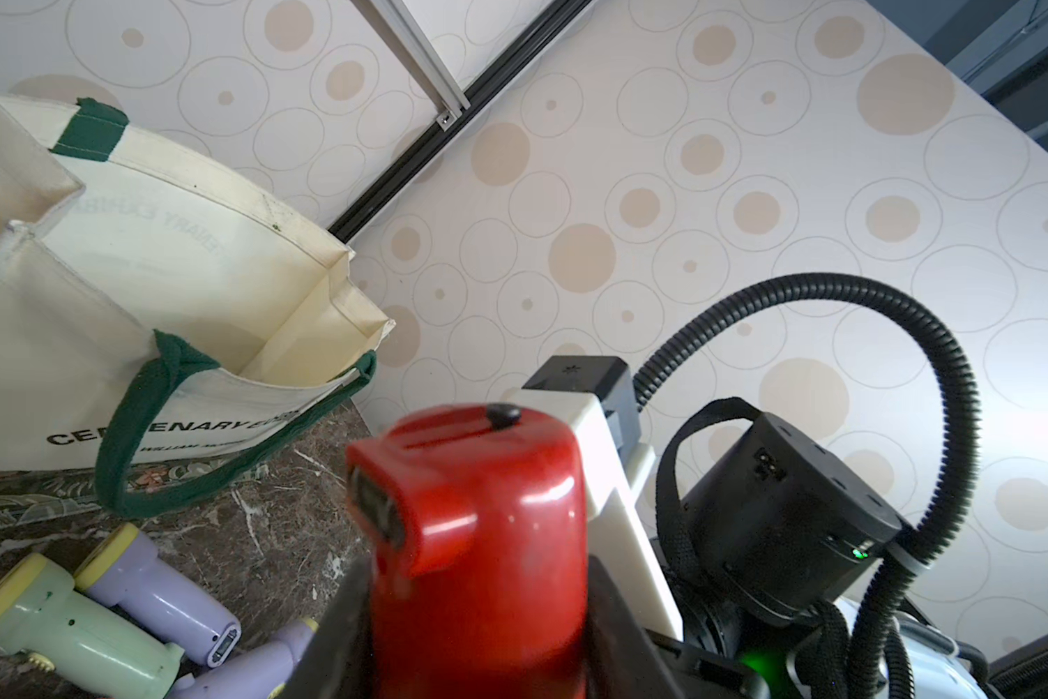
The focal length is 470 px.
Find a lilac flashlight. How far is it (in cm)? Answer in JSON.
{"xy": [125, 577], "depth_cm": 32.6}
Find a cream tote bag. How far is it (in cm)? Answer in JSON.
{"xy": [107, 310], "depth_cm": 21.3}
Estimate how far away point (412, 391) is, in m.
0.828
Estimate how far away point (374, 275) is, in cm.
86.6
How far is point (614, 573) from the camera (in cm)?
13.9
